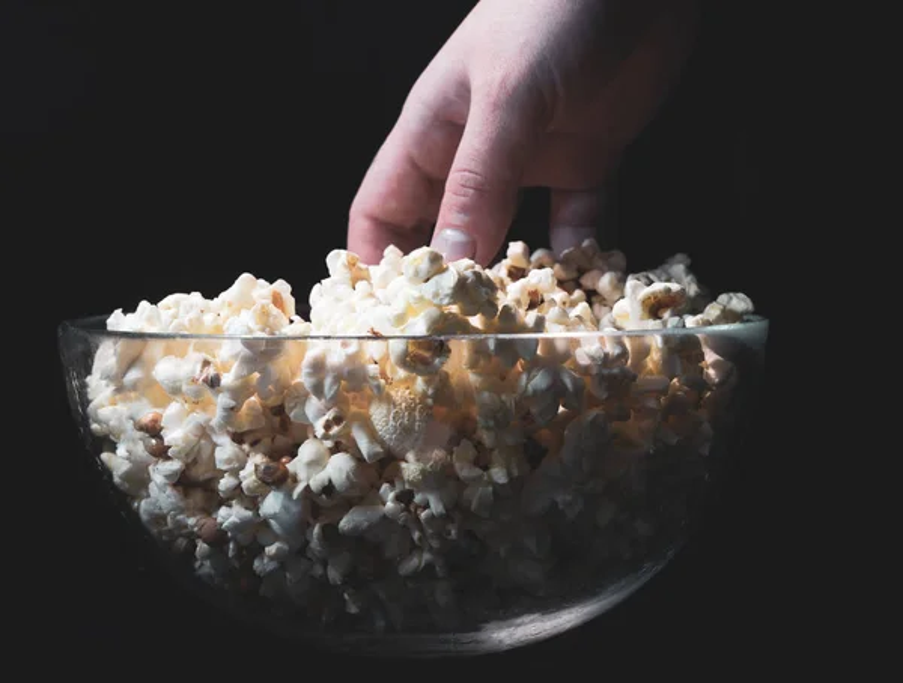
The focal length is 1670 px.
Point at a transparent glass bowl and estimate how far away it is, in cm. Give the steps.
Pixel: (438, 486)
Edges: (101, 474), (733, 450)
Apparent size = sqrt((733 - 101)**2 + (474 - 450)**2) = 632 px
Physical size ~ 19.7 cm
Depth = focal length * physical size / apparent size = 1670 * 19.7 / 632 = 52.1 cm
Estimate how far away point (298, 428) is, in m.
0.52
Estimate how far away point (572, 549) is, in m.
0.52
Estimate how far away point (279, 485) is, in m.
0.51
